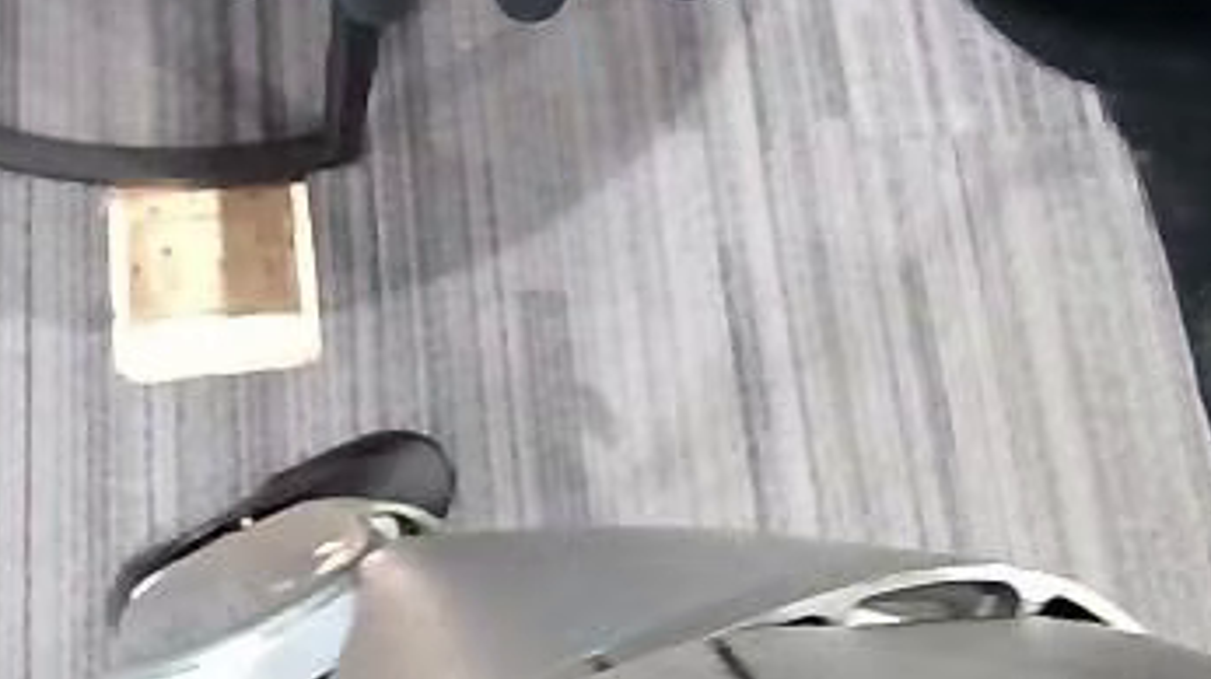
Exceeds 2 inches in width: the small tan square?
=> yes
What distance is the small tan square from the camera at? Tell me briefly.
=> Around 23.1 inches.
